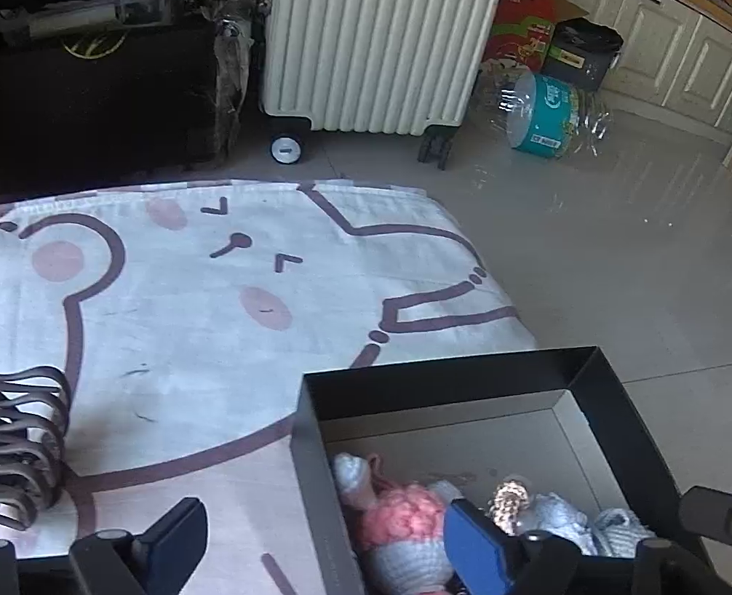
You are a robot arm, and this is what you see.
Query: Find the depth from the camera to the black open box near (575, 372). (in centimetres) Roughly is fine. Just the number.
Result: 35
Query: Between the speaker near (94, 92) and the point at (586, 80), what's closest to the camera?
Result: speaker near (94, 92)
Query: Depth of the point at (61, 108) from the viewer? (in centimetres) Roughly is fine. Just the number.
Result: 63
